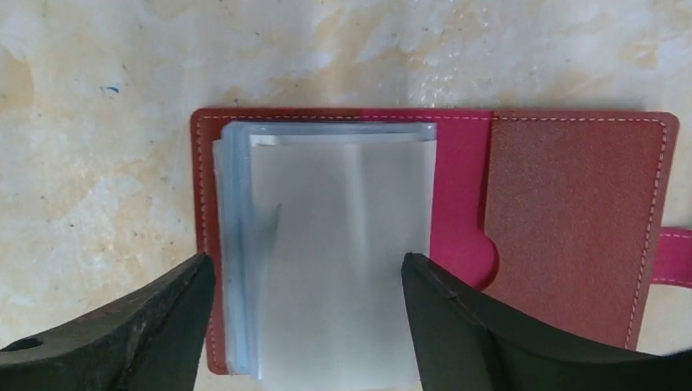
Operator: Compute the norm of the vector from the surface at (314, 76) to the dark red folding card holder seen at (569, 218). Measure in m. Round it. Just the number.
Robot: 0.10
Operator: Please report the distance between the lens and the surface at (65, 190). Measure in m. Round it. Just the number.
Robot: 0.15
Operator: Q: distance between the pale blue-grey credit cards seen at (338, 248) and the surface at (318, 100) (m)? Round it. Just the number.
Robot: 0.05
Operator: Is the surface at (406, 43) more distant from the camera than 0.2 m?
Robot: No.
